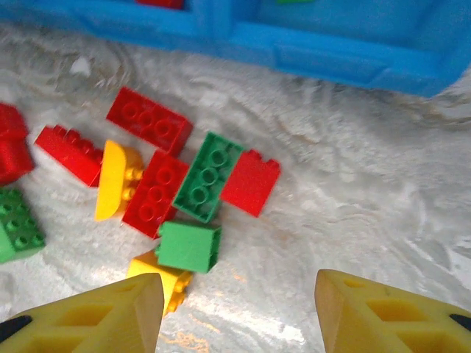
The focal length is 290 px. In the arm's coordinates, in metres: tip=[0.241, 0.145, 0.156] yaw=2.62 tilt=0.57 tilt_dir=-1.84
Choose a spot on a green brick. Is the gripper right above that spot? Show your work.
Green brick: pixel (189, 246)
Spot straight below the gripper: (267, 239)
Error right in the image ~ -0.053 m
Error up in the image ~ -0.002 m
Image right, in the arm's axes = (cos(yaw), sin(yaw)) = (cos(2.62), sin(2.62)) = (-0.867, 0.498)
Image up, in the arm's axes = (-sin(yaw), cos(yaw)) = (-0.498, -0.867)
Move = error right * image right + error up * image up = -0.053 * (-0.867, 0.498) + (-0.002) * (-0.498, -0.867) = (0.047, -0.025) m
Goal = tip + move = (0.241, 0.145) + (0.047, -0.025) = (0.288, 0.120) m
Length of the move = sqrt(0.047**2 + (-0.025)**2) = 0.053 m
Lined up (within 0.02 m)? 0.053 >= 0.02, so no
